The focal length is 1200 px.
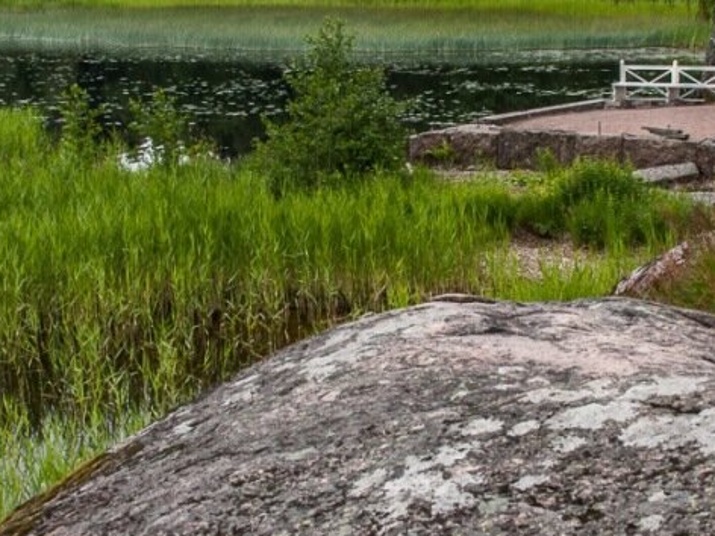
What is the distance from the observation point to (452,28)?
4000 cm

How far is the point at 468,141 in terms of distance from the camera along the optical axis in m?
17.5

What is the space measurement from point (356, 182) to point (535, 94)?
14992 mm

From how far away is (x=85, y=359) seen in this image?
8264mm

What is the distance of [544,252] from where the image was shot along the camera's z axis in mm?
10248

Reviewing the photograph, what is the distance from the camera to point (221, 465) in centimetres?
194

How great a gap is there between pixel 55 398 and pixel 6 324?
872 mm

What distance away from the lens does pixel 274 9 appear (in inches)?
1961

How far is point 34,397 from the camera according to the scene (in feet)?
26.3

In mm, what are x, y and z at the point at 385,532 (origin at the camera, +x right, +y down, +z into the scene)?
(38, 350, 1606)

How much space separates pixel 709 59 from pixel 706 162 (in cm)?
1171

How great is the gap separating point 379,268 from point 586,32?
30481 millimetres

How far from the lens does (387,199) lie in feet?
36.7

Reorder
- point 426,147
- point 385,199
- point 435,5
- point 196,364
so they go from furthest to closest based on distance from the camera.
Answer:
1. point 435,5
2. point 426,147
3. point 385,199
4. point 196,364

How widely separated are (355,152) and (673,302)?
921 cm

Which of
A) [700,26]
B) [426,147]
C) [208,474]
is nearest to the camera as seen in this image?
[208,474]

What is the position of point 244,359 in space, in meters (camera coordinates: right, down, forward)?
(-0.80, 0.65, 8.61)

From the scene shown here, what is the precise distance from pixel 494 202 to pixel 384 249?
2.52 m

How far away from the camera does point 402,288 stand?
9.06 metres

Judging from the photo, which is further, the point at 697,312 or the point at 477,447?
the point at 697,312

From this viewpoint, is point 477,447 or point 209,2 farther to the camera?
point 209,2

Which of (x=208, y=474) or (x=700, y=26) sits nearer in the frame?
(x=208, y=474)

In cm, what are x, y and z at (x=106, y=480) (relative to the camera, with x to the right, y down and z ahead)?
(-42, 36, 209)
